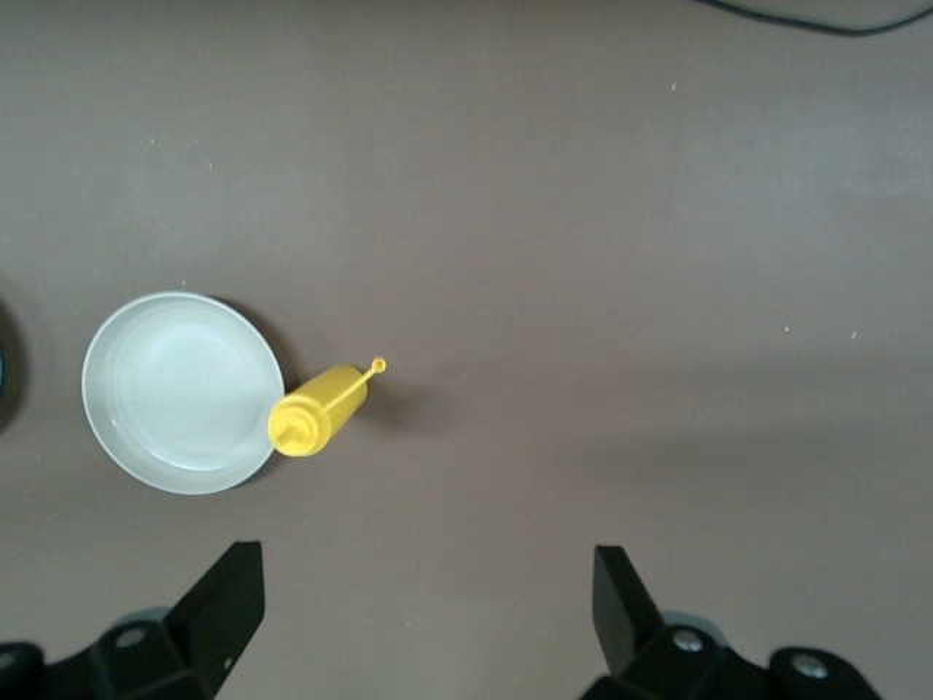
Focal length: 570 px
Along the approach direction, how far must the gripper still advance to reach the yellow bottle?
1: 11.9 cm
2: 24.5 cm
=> 2
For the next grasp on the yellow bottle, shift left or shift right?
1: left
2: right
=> 1
